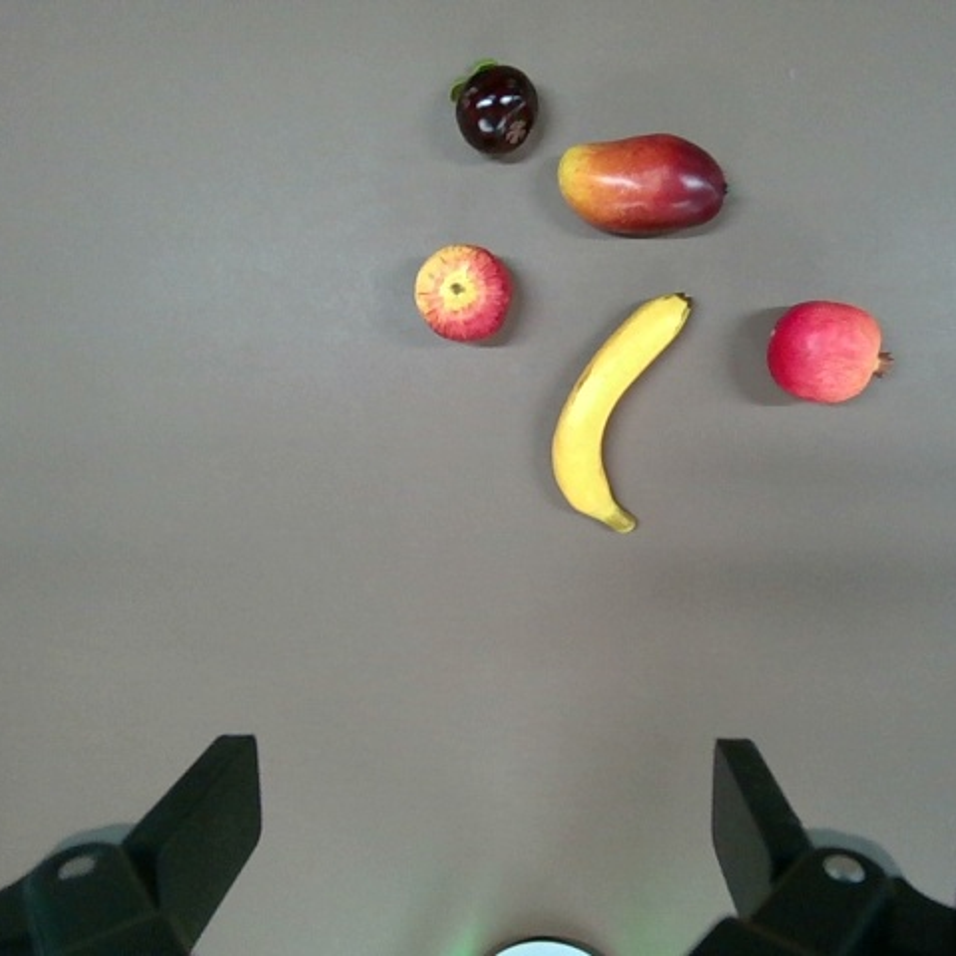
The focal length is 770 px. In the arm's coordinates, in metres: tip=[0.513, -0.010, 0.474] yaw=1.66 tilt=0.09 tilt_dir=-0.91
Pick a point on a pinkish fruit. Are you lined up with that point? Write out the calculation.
Pinkish fruit: pixel (463, 287)
Where the gripper would land: (563, 487)
Gap right in the image ~ -0.069 m
Gap up in the image ~ 0.153 m
Image right, in the arm's axes = (cos(yaw), sin(yaw)) = (cos(1.66), sin(1.66)) = (-0.089, 0.996)
Image up, in the arm's axes = (-sin(yaw), cos(yaw)) = (-0.996, -0.089)
Move = gap right * image right + gap up * image up = -0.069 * (-0.089, 0.996) + 0.153 * (-0.996, -0.089) = (-0.146, -0.082) m
Goal = tip + move = (0.513, -0.010) + (-0.146, -0.082) = (0.367, -0.092) m
Length of the move = sqrt((-0.146)**2 + (-0.082)**2) = 0.167 m
Lined up (within 0.02 m)? 0.167 >= 0.02, so no
